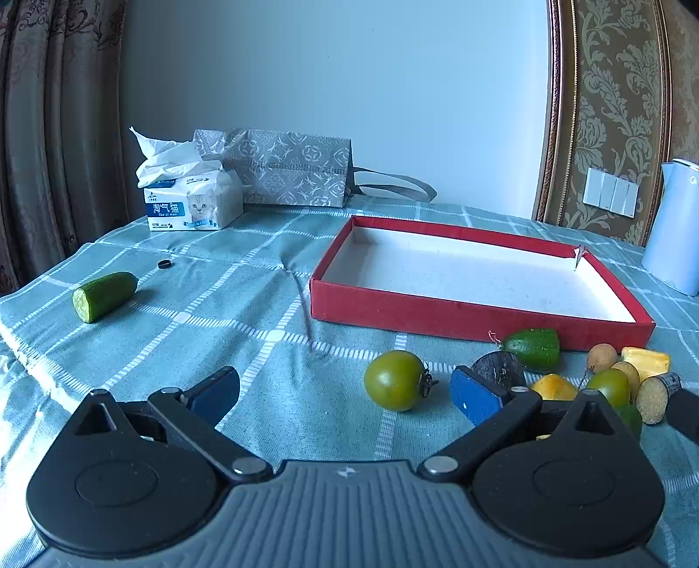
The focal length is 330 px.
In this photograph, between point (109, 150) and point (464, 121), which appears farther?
point (109, 150)

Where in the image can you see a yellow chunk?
[645,361]

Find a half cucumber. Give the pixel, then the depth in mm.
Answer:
[105,294], 236 mm

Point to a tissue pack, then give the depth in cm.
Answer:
(192, 202), 41.1 cm

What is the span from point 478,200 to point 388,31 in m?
0.481

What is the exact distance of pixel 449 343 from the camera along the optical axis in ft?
0.783

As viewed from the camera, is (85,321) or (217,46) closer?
(85,321)

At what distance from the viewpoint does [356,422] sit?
170 millimetres

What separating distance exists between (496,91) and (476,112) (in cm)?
7.8

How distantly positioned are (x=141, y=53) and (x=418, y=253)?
1.091 meters

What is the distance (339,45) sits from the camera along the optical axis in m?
0.638

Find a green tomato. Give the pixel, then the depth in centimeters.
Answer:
(394, 380), 16.8 centimeters

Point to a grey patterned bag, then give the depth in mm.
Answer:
(291, 172), 517 mm

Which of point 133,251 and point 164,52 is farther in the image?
point 164,52

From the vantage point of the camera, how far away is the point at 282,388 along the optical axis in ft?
0.626

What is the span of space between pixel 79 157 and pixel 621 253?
4.352 feet

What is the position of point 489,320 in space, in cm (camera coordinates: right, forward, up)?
(10.4, 22.2, -2.1)

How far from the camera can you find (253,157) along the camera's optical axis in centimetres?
51.0

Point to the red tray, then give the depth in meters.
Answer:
(437, 315), 0.230 meters

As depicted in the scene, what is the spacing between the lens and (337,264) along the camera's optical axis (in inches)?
12.53

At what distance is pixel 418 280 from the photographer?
31.8 cm

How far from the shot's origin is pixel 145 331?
9.06 inches

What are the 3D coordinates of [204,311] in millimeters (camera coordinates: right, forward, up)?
(-121, 260, -17)
